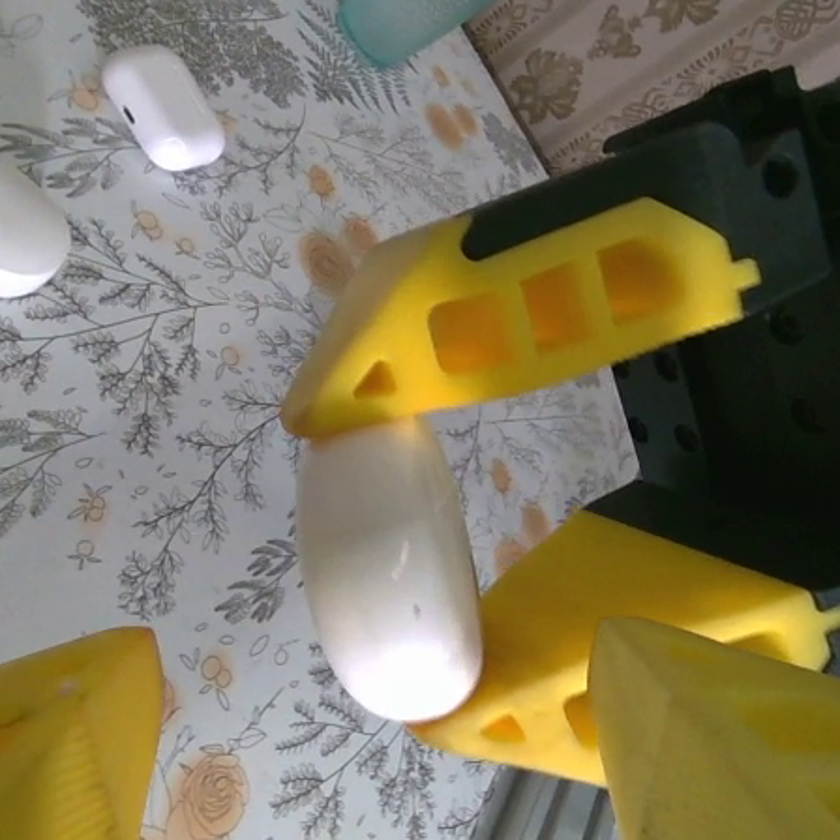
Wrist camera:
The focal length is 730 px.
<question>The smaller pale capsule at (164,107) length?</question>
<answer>5.7 centimeters</answer>
